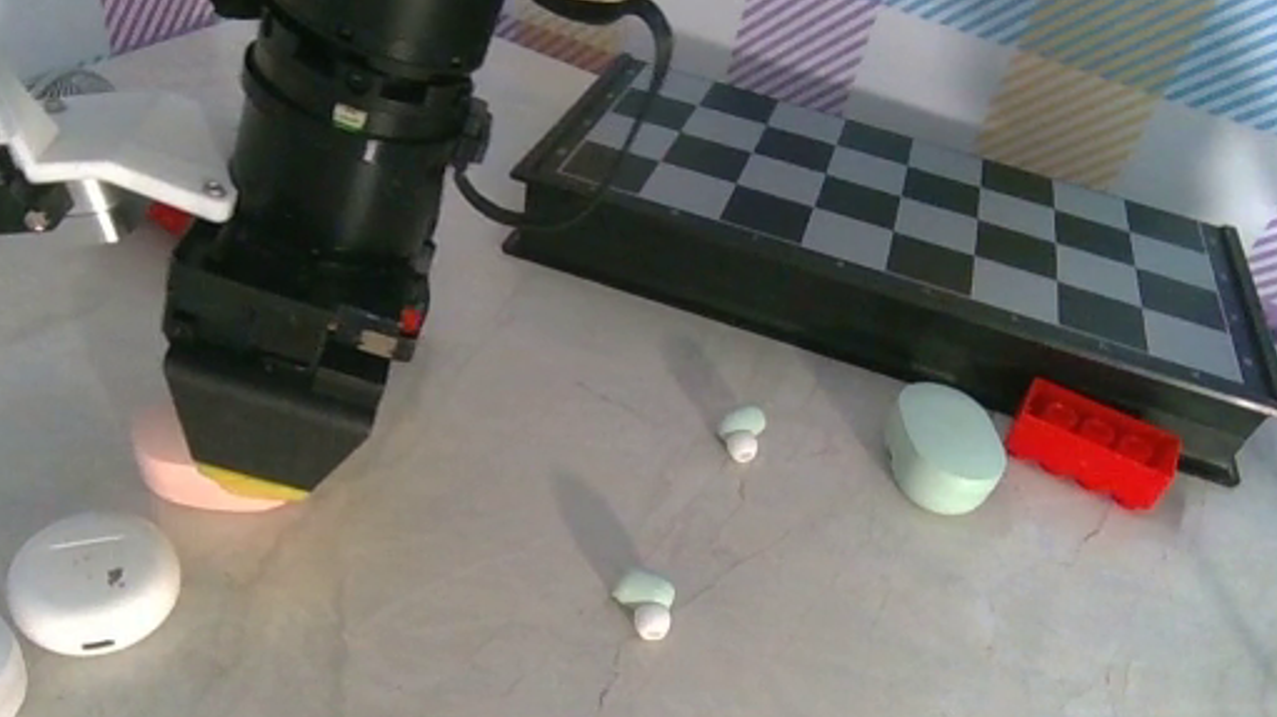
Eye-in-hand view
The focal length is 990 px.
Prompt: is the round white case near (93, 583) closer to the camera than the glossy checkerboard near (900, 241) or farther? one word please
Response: closer

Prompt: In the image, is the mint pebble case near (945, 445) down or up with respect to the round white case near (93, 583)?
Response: up

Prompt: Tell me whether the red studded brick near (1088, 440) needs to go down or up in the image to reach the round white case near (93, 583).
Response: down

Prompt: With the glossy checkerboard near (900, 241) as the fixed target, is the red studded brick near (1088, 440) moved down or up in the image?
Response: up

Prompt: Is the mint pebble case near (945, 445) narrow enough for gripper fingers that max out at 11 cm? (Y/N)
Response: Y

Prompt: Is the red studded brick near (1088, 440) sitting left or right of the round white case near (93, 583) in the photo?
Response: right

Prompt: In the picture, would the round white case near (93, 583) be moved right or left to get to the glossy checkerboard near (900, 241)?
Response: right

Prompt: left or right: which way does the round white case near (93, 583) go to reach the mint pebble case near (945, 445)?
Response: right

